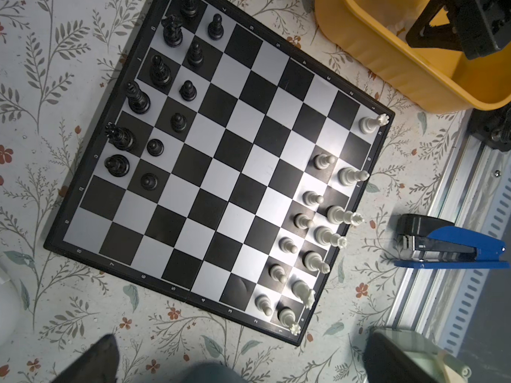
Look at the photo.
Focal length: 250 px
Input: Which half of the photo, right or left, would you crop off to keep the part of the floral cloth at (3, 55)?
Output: right
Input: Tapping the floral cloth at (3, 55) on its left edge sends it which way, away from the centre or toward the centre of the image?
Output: toward the centre
